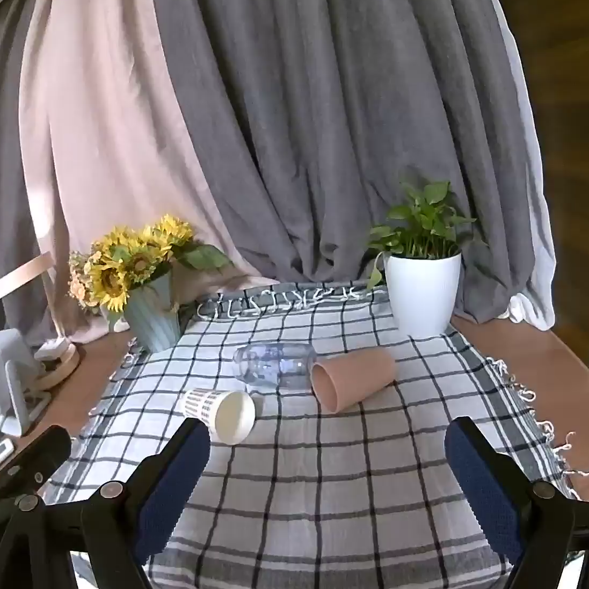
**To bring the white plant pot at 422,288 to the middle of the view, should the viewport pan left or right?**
right

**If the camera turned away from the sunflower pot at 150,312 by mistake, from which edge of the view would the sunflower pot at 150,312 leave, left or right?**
left

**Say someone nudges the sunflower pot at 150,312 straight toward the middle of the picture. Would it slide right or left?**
right

